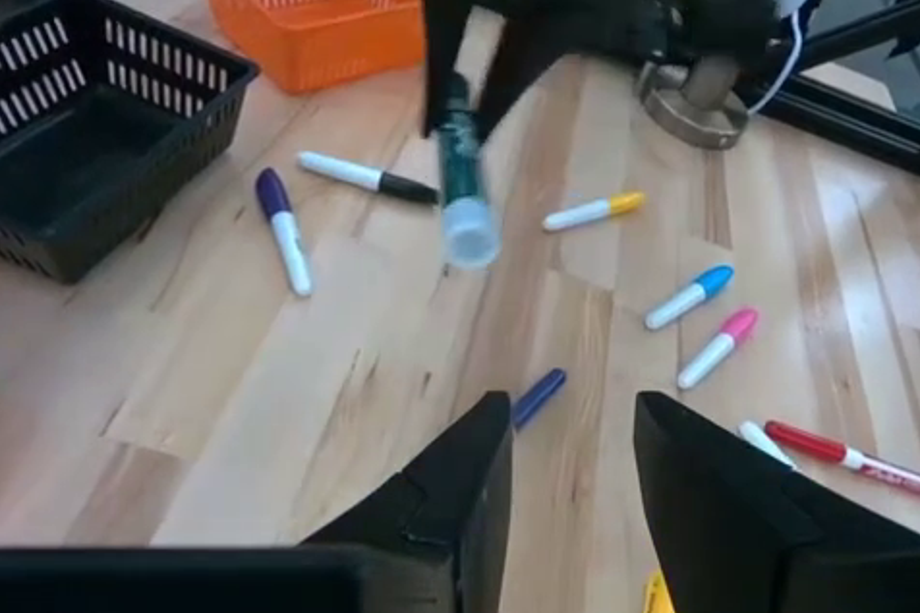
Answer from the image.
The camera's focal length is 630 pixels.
Prompt: After a quarter turn clockwise of the image, which of the pink marker at (739,325) or the yellow-capped marker at (602,209) lies closer to the left edge?
Response: the pink marker

Prompt: Without any mirroring error, which side of the gripper does the yellow-capped marker at (602,209) show up on in the camera image, left or right?
Response: right

Prompt: If you were moving the yellow-capped marker at (602,209) instead, would you move it right or left, as the camera sees it, to put it dead centre?
Response: left

